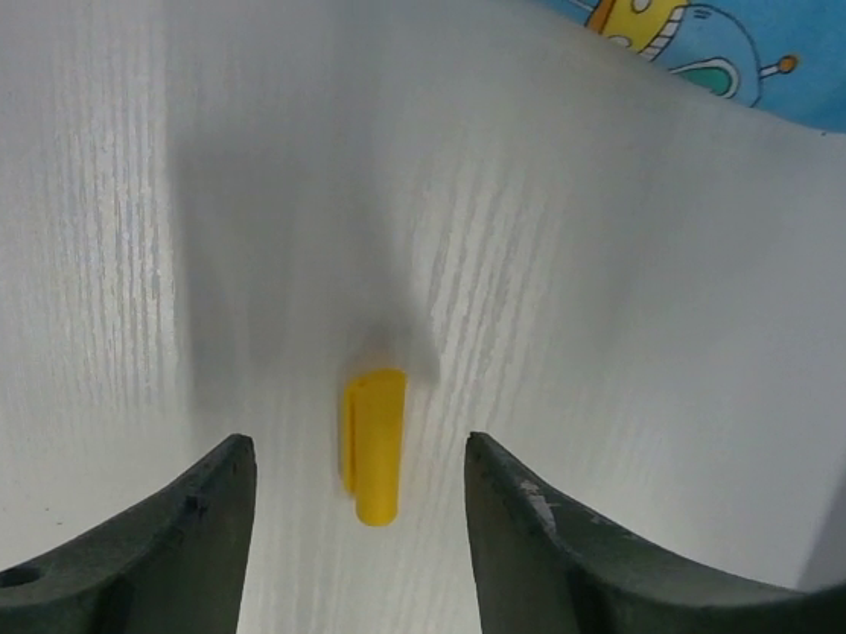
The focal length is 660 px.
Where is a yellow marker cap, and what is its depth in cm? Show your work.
Pixel: (376, 388)
Edges: (341, 444), (400, 449)
Size in pixels = sqrt((400 - 341)**2 + (449 - 444)**2) = 59 px
Real size ~ 1.5 cm
Depth = focal length * real size / size in pixels = 660 * 1.5 / 59 = 16.8 cm
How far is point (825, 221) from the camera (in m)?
0.16
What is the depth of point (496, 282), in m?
0.15
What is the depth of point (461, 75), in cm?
13.5
